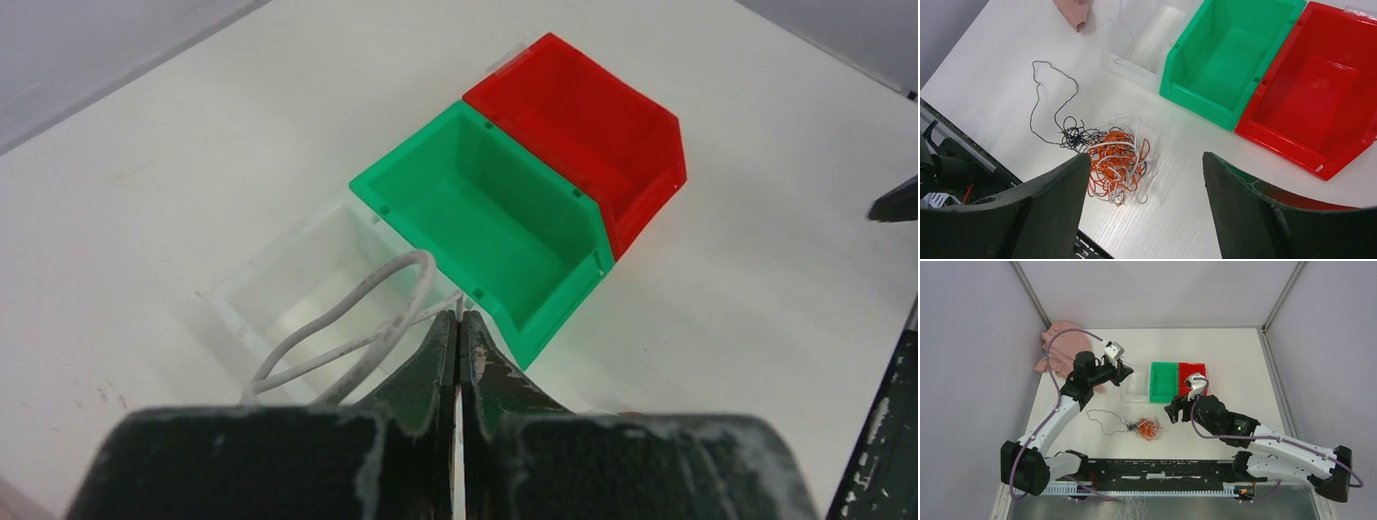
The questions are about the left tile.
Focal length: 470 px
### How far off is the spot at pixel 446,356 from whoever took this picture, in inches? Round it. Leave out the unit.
4

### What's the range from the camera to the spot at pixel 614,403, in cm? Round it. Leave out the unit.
37

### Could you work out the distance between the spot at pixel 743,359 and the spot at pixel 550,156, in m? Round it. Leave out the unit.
0.24

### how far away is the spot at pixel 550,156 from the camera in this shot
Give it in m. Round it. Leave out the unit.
0.36

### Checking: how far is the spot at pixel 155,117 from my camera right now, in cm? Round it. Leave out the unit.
44

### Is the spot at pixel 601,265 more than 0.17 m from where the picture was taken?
Yep

